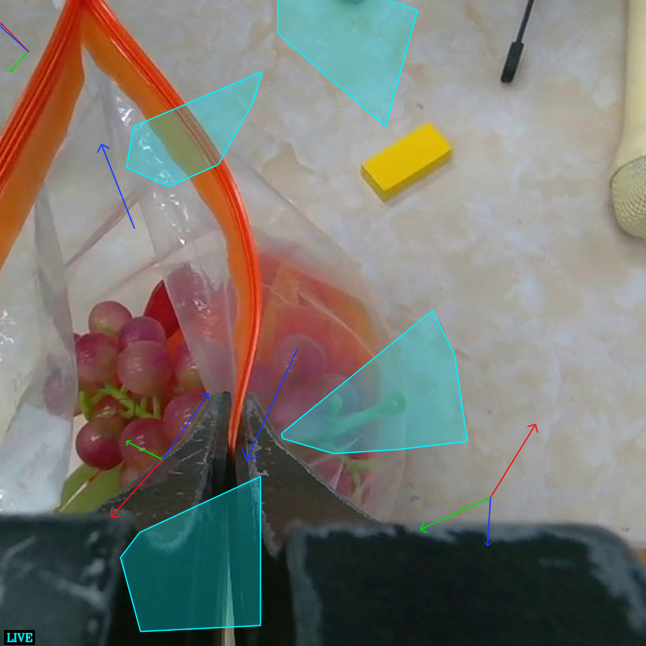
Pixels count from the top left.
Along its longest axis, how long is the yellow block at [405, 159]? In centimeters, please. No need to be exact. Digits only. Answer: 5
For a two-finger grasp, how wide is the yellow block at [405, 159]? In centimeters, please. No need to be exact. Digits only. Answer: 3
